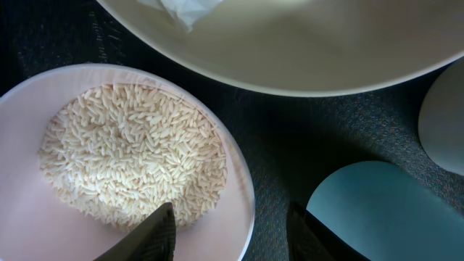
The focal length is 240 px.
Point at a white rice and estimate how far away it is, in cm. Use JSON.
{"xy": [133, 154], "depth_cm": 12.4}
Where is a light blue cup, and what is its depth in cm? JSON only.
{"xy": [384, 213], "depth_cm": 10.9}
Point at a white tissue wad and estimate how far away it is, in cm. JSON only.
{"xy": [185, 10], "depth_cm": 9.1}
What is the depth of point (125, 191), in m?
0.130
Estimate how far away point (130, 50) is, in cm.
13.0
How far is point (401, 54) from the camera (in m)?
0.094
